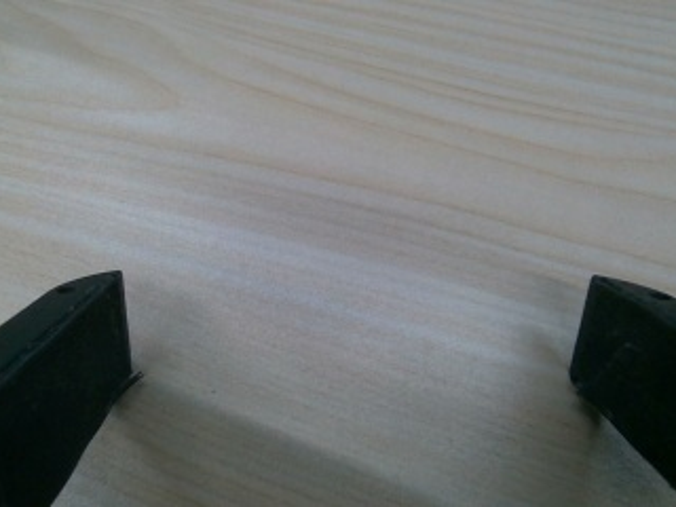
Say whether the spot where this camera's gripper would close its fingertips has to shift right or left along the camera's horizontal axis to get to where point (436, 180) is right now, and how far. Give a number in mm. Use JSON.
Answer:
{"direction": "right", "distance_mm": 25}

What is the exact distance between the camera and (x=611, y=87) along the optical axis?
0.14 m

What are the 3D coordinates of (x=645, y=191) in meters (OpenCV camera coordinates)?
(0.077, -0.016, 0.122)

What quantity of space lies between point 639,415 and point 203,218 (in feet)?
0.30

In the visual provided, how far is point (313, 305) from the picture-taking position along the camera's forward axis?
10.2cm

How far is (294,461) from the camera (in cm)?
8.7

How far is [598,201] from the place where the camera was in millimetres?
119

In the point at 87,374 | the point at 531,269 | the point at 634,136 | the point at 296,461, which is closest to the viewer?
the point at 87,374

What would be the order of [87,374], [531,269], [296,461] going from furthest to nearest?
1. [531,269]
2. [296,461]
3. [87,374]

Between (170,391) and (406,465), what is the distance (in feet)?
0.16

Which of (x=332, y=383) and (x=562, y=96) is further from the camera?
(x=562, y=96)

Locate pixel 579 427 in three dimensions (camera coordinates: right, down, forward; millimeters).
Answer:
(48, 34, 94)

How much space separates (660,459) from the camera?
0.228 feet

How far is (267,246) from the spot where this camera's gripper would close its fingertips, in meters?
0.02

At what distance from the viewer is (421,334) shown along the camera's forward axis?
101 millimetres

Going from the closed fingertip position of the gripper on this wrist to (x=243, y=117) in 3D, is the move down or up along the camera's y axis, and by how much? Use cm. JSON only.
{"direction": "up", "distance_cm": 4.4}

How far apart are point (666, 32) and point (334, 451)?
0.16 meters

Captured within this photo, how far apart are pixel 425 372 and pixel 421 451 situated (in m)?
0.01

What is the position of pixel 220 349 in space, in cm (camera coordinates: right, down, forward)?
(-2.5, 2.0, 9.6)

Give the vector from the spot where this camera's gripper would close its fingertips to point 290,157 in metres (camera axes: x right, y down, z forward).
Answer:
(-0.013, -0.032, 0.008)

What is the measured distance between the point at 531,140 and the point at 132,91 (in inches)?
4.44

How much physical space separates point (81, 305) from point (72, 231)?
0.05 metres

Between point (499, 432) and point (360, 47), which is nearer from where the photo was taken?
point (499, 432)

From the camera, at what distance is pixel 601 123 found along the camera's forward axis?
13.2 cm

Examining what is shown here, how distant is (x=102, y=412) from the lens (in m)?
0.07

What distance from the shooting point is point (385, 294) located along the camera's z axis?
0.10 metres

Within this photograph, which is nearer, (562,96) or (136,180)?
(136,180)
